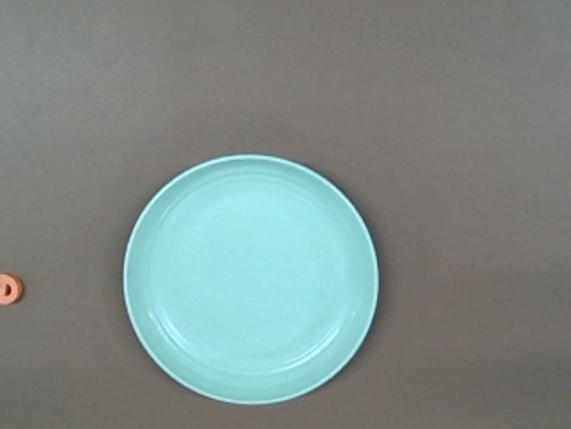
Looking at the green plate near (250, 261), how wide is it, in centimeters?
19.8 cm
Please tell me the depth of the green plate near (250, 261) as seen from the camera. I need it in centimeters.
56.0 cm
